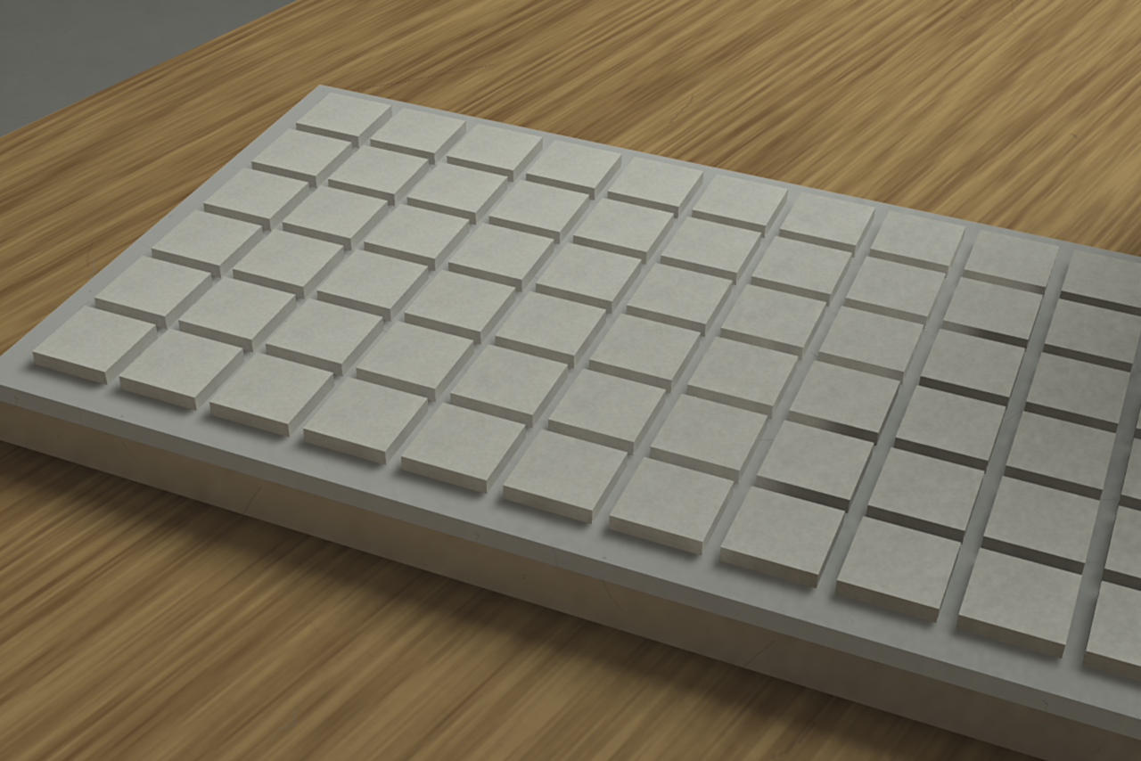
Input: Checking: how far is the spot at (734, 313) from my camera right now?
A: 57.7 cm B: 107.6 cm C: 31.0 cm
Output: C
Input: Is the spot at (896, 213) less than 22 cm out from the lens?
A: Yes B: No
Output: B
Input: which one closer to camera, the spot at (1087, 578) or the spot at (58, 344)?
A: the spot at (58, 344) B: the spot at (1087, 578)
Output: B
